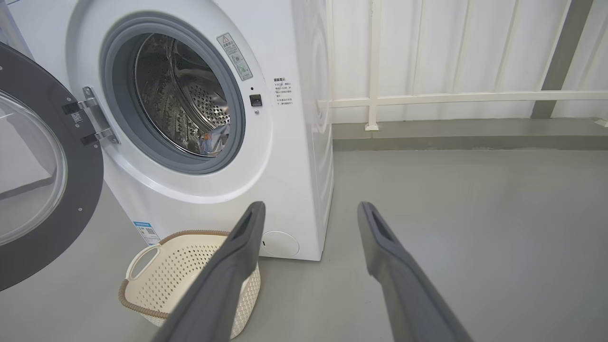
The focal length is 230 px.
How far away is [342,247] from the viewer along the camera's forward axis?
2.134 ft

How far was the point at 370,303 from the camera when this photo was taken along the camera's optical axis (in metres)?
0.504

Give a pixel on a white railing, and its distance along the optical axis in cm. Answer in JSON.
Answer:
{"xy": [451, 97], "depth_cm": 102.7}

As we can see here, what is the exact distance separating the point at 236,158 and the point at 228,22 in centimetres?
24.9

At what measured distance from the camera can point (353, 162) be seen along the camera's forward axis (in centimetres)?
105.9

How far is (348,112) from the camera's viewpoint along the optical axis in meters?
1.180

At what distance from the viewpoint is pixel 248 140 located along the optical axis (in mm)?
469

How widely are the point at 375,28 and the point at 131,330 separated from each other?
122.1 centimetres

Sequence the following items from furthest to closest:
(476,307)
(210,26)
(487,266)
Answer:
(487,266) → (476,307) → (210,26)

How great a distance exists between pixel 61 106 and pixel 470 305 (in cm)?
91.2

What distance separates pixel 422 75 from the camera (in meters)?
1.029

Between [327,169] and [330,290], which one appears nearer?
[330,290]

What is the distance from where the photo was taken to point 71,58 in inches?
17.14

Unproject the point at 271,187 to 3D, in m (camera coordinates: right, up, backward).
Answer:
(-0.066, -0.038, -0.496)

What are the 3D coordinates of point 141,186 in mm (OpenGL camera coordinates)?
(-400, -41, -574)

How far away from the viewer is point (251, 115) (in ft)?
1.443

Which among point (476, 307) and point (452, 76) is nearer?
point (476, 307)

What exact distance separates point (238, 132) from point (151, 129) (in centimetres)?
26.4
